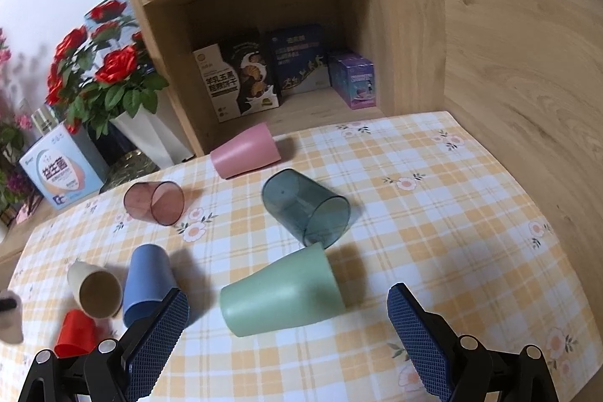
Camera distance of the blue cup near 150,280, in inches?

9.8 in.

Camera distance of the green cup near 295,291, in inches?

8.2 in.

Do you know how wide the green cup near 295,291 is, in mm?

59 mm.

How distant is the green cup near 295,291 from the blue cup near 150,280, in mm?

158 mm.

